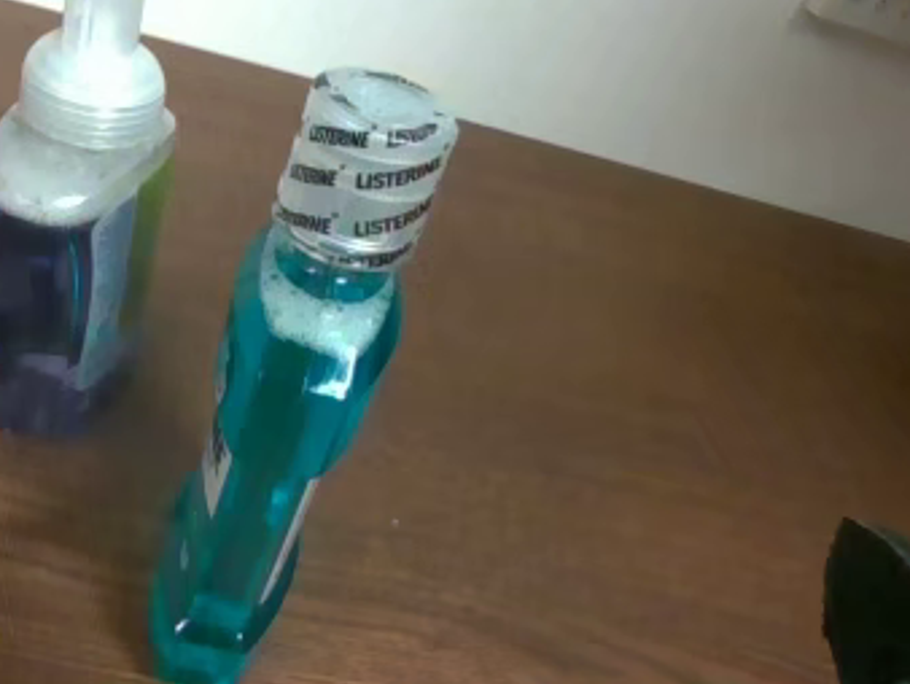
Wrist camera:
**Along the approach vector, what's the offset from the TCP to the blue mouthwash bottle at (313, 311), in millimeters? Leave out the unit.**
92

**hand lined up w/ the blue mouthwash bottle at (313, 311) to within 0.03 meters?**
Yes.

